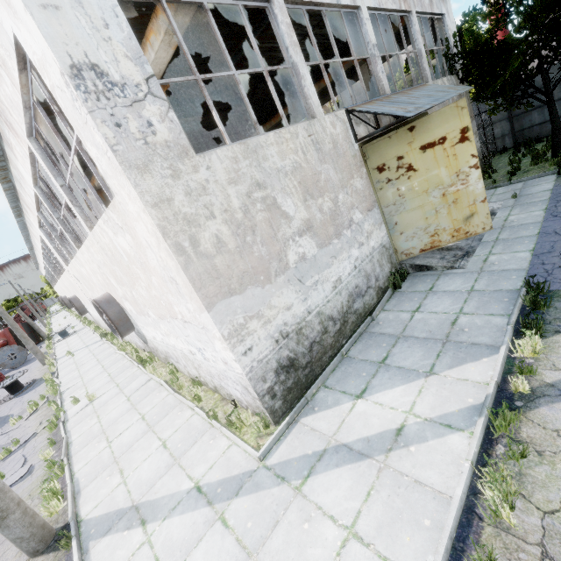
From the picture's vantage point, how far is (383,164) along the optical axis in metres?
8.38

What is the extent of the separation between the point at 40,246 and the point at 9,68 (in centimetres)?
2303

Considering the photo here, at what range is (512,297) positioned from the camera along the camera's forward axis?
20.5 feet

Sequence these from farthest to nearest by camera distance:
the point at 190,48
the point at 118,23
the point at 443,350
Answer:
the point at 190,48 → the point at 443,350 → the point at 118,23

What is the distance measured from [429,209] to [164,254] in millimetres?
7807

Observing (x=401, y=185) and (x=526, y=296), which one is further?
(x=401, y=185)

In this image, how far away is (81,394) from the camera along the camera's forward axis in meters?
12.4

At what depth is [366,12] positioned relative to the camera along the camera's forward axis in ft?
29.1

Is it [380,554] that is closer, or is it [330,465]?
[380,554]

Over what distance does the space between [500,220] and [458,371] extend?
750 cm

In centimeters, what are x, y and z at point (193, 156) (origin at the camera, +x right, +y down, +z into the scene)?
(-155, -220, 497)

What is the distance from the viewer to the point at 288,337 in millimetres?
6207

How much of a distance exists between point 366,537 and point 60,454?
9577 millimetres

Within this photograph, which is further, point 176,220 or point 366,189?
point 366,189

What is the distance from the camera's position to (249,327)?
18.2 feet

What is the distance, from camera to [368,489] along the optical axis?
160 inches

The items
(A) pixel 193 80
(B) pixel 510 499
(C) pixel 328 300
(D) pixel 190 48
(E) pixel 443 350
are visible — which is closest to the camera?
(B) pixel 510 499

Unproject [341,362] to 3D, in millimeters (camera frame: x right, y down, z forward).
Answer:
(1474, 1984, 6789)

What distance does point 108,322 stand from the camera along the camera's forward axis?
1159 centimetres

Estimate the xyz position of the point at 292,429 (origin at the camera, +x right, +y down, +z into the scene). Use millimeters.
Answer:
(237, 2989, 5609)

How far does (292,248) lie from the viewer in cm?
639

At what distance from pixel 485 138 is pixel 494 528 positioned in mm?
20992

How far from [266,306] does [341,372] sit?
2415 millimetres
